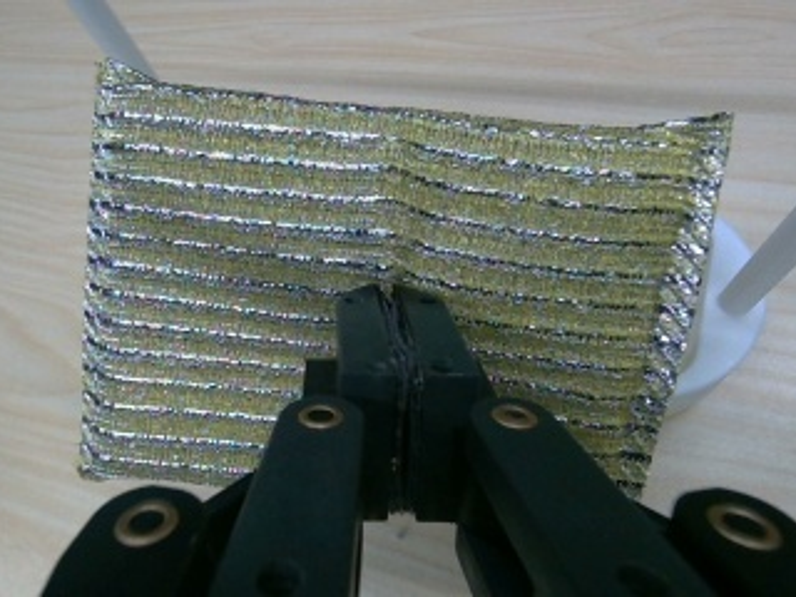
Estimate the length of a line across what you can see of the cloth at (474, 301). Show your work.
Physical size ≈ 11.9 cm
Opposite edges: (85, 268), (692, 320)
Size in pixels = √((692 − 85)² + (320 − 268)²) = 609 px
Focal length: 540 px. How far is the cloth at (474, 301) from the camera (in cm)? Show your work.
Distance = focal length × physical size / size in pixels = 540 × 11.9 / 609 = 10.6 cm
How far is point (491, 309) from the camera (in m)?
0.104
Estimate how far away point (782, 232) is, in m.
0.109
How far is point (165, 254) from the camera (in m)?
0.110
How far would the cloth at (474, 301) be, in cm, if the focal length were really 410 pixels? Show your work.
Distance = focal length × physical size / size in pixels = 410 × 11.9 / 609 = 8.0 cm
